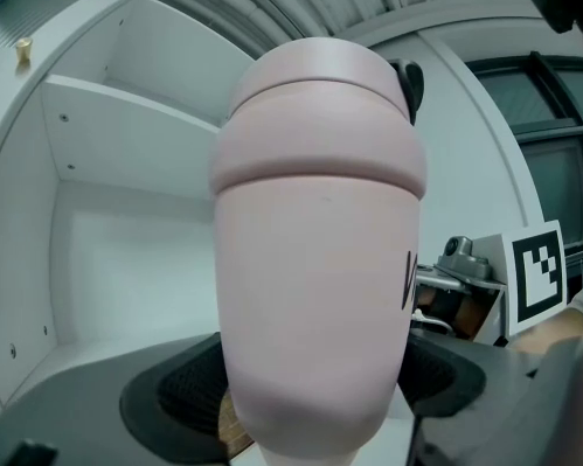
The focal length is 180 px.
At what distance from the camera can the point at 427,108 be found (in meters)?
0.629

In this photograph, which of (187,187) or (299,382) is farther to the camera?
(187,187)

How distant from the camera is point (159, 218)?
0.354 meters

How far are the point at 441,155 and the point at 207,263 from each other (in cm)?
97.8

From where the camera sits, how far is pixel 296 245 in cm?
5.3

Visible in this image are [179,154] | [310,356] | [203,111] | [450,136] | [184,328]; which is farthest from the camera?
[450,136]

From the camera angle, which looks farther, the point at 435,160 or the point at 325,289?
the point at 435,160

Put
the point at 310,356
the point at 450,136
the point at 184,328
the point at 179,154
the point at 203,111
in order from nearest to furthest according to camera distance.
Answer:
the point at 310,356 < the point at 179,154 < the point at 184,328 < the point at 203,111 < the point at 450,136

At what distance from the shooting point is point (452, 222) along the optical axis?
1.824 feet

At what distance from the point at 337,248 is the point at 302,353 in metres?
0.037

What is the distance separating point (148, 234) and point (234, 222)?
1.285 feet

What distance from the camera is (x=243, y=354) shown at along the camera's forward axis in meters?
0.061

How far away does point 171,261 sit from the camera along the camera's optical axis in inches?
14.03

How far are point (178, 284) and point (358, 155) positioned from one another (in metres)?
0.433

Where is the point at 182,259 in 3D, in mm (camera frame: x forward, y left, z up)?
(377, 253, -59)

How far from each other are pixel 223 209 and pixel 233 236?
13mm

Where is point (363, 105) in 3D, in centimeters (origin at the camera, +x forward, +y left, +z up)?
(5.2, -2.4, 4.5)

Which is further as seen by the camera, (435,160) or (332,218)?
(435,160)

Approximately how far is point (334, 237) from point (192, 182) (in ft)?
1.302

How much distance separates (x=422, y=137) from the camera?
64.7 cm

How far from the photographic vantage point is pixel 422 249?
627 mm

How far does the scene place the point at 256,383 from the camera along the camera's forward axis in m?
0.058

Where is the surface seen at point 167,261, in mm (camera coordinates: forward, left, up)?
(350, 275, -57)
